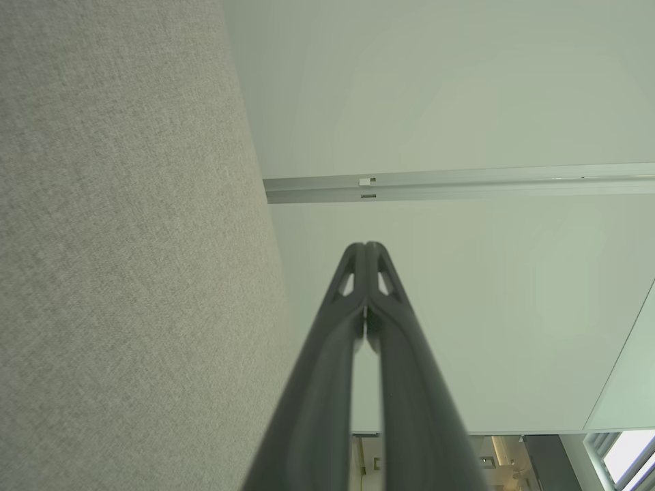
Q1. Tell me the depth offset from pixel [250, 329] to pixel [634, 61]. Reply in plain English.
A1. From the camera, pixel [634, 61] is more distant than pixel [250, 329] by 16.8 cm.

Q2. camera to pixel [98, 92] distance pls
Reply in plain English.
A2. The camera sees pixel [98, 92] at a depth of 17.2 cm.

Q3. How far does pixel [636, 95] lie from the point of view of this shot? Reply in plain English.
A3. From the look of it, pixel [636, 95] is 54.6 cm from the camera.

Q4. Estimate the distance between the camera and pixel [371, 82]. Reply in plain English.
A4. Pixel [371, 82] sits 59.2 cm from the camera.

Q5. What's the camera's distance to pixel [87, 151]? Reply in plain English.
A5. Looking through the camera, pixel [87, 151] is about 16.7 cm away.

